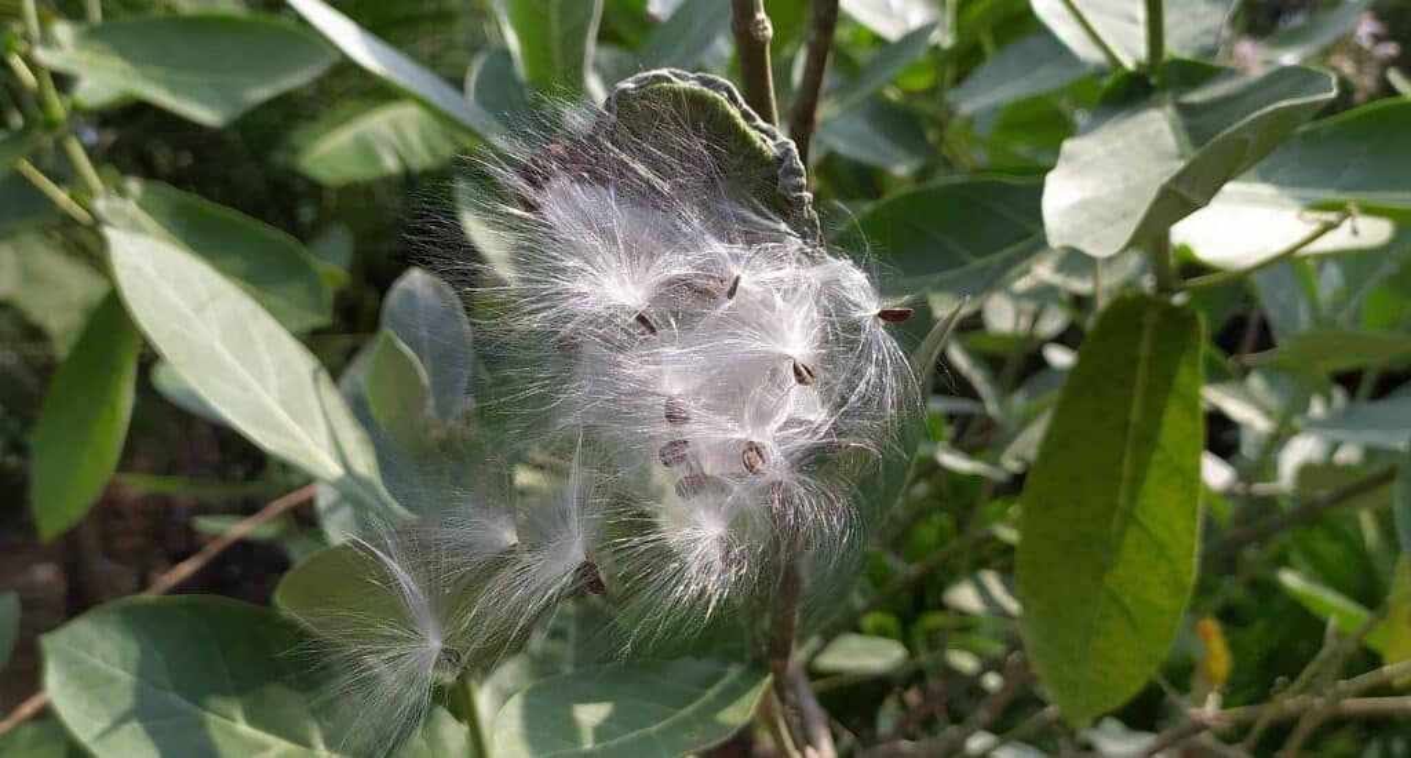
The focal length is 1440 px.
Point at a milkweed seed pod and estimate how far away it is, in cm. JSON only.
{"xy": [689, 339], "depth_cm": 28.5}
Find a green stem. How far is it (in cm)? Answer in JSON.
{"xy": [1272, 258], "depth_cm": 35.5}
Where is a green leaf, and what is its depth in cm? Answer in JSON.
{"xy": [1112, 510], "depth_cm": 38.4}
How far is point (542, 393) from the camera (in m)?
0.295
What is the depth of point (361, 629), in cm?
30.7
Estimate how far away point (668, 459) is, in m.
0.281
